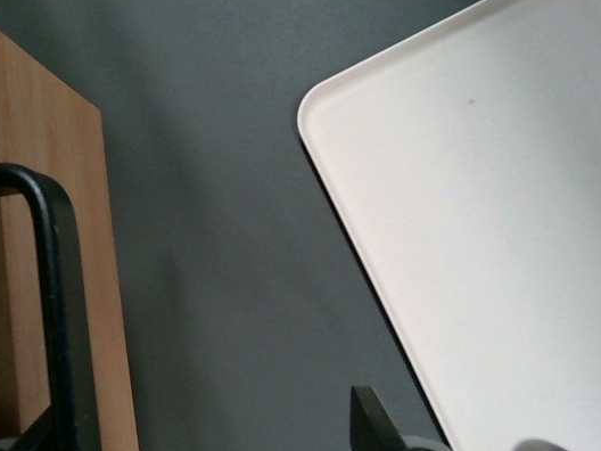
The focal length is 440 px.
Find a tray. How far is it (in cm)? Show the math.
Pixel: (455, 146)
Edge pixels: (450, 17), (450, 442)
Size in the image = 442 - 17 = 425 px
Actual size: about 34.4 cm
Distance = focal length * actual size / size in the image = 440 * 34.4 / 425 = 35.6 cm
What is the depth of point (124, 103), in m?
0.41
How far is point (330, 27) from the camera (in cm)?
38.2
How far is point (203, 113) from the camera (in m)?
0.40
